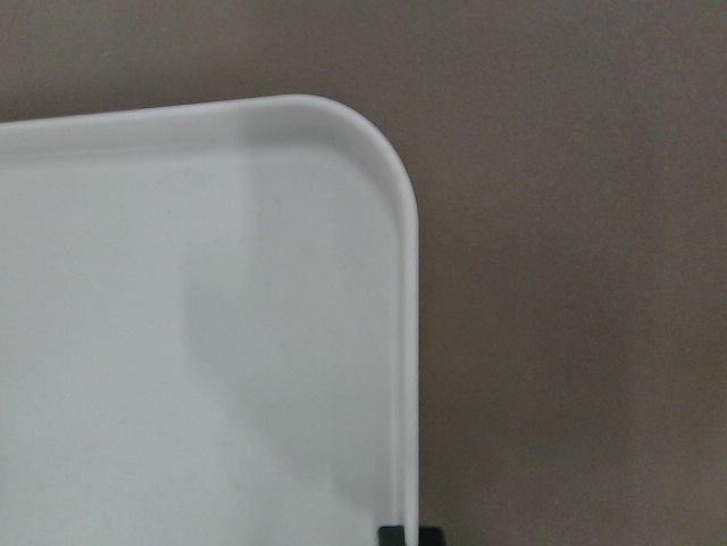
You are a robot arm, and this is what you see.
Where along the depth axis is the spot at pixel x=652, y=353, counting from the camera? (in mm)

Depth: 170 mm.

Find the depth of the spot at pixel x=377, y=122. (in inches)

It's about 7.2 in away.

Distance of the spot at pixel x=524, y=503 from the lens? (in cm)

Roughly 18.7 cm from the viewpoint.

